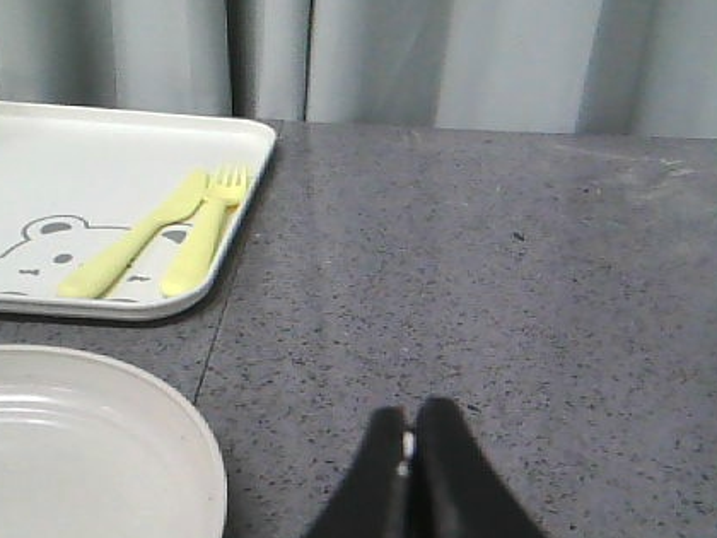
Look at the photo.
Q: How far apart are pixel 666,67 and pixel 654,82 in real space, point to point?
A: Approx. 0.6 inches.
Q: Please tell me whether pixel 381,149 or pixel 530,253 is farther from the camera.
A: Pixel 381,149.
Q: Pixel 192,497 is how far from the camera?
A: Approx. 12.4 inches.
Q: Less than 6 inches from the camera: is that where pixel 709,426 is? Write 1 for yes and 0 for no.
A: 0
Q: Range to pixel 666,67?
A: Approx. 27.2 inches.
